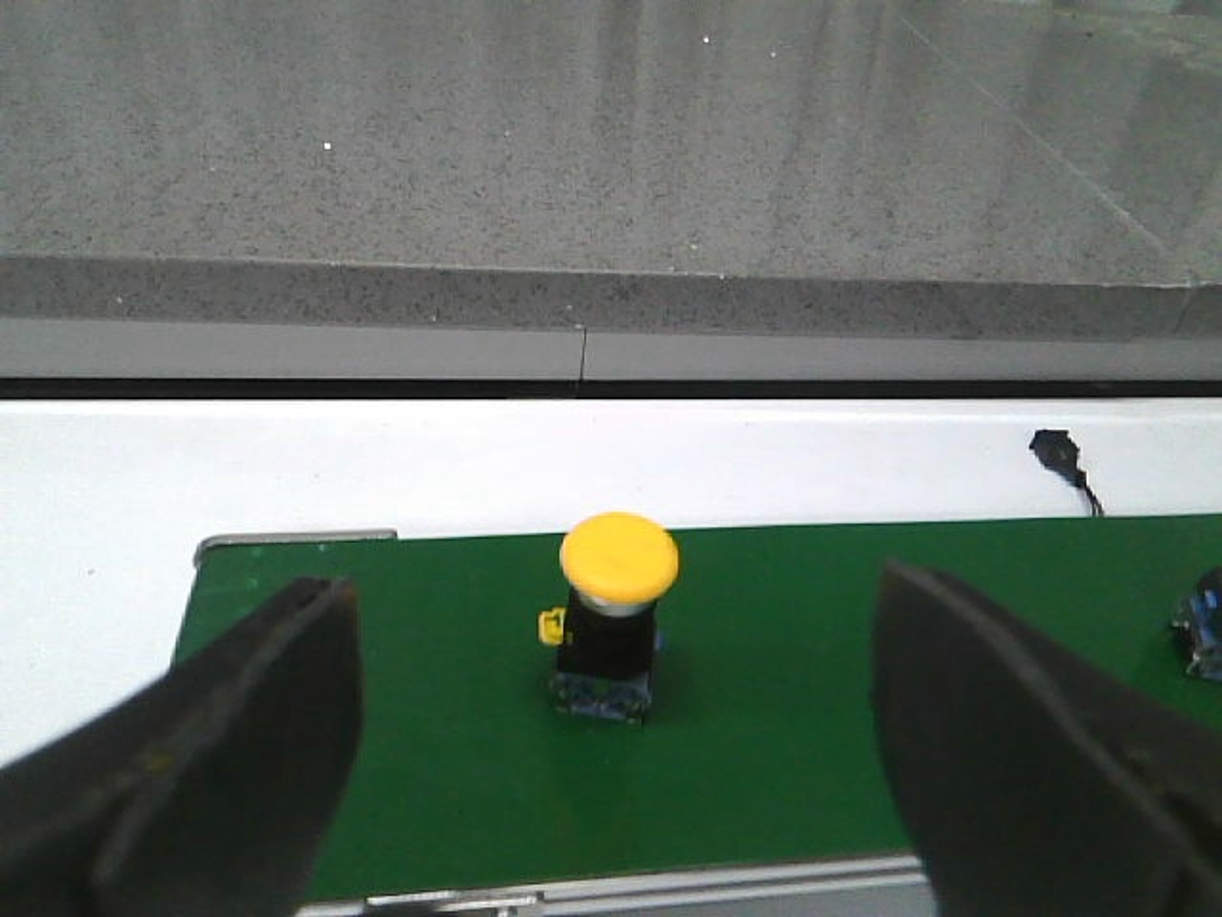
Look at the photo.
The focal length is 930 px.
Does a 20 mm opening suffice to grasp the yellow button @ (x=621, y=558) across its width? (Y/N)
N
